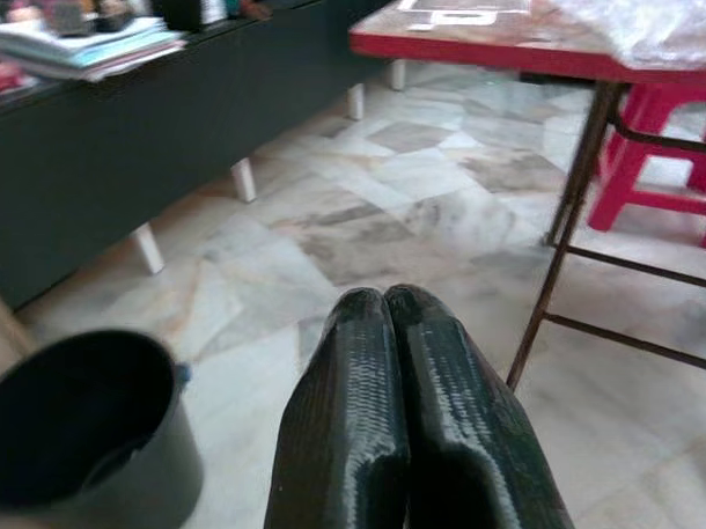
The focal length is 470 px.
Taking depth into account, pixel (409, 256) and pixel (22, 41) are 94.1 cm apart.
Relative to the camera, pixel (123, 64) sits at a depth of 86.7 cm.
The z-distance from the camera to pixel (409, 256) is 126.5 cm.
